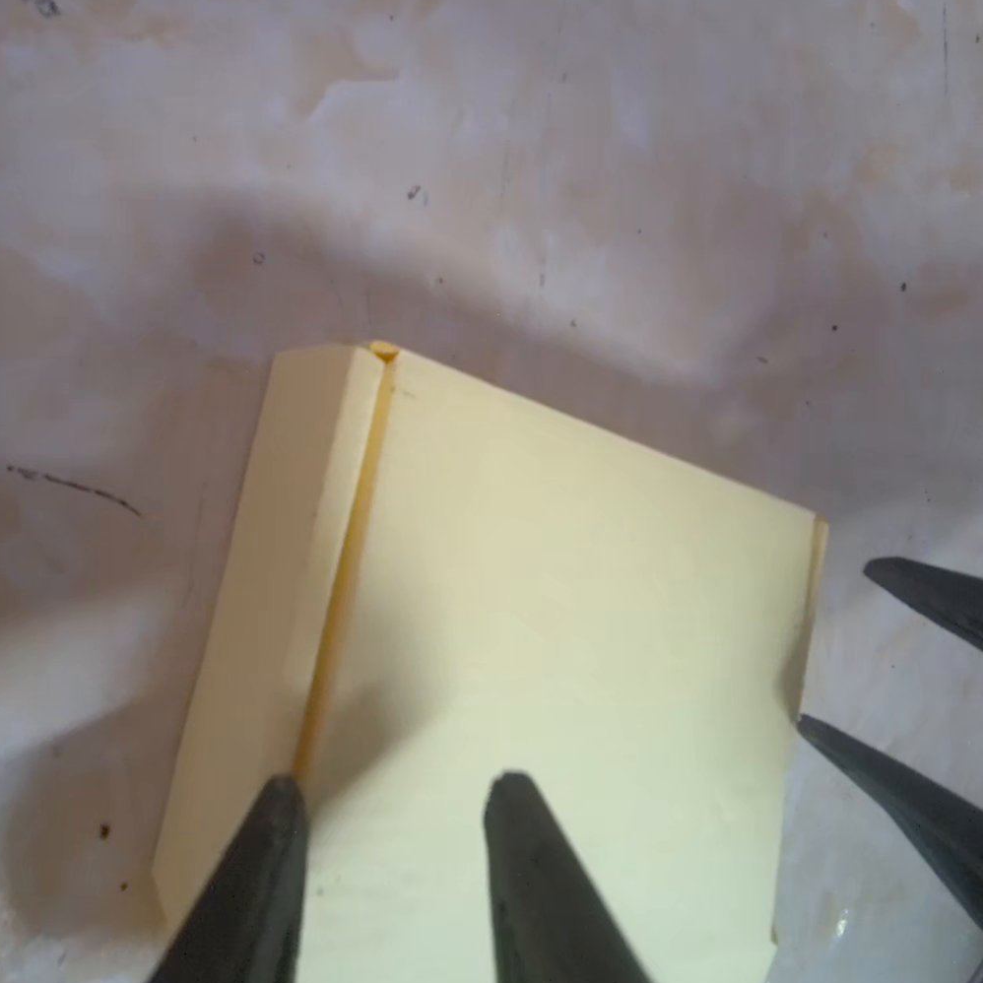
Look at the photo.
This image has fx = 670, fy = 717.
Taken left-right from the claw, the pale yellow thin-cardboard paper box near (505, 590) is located 2.0 centimeters right.
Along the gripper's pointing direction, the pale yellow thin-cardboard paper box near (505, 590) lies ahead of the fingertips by 3.3 centimeters.
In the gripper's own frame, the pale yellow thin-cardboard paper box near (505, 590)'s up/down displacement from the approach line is 1.1 centimeters up.
